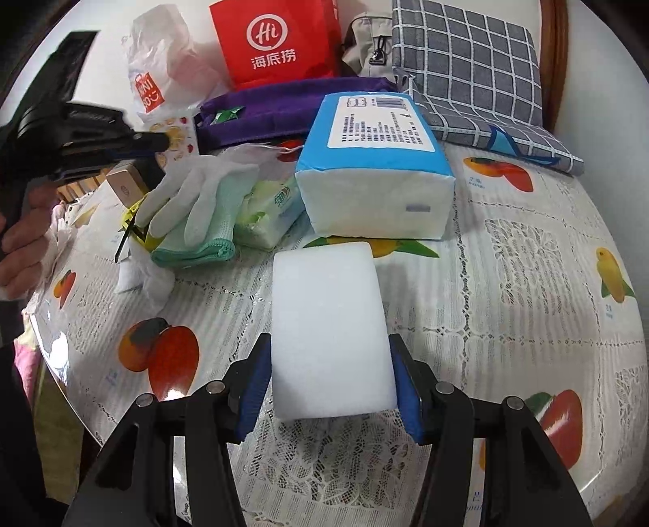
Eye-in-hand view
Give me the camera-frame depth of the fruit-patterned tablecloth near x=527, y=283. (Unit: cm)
12.8 cm
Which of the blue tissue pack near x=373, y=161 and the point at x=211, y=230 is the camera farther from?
The point at x=211, y=230
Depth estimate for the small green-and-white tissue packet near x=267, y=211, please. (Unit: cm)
15.1 cm
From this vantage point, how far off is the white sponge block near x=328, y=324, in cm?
10.9 cm
